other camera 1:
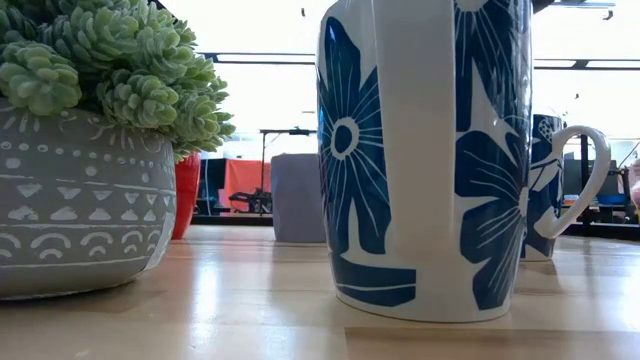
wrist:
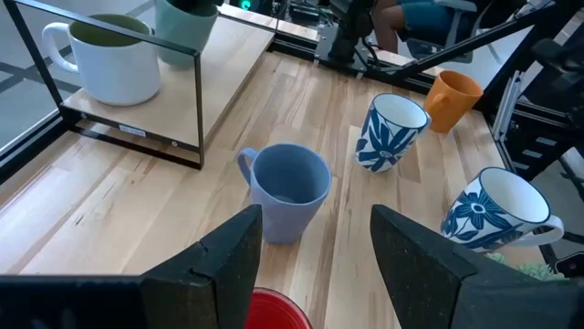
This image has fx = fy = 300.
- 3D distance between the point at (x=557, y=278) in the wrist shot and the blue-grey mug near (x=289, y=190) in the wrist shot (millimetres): 284
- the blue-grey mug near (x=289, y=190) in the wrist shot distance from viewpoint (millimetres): 392
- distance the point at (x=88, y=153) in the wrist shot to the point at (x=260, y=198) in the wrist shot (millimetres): 269
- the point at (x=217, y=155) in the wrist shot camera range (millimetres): 447
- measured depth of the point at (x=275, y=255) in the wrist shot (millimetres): 356
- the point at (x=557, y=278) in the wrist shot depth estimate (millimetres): 264
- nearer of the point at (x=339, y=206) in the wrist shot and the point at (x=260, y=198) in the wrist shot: point at (x=260, y=198) in the wrist shot
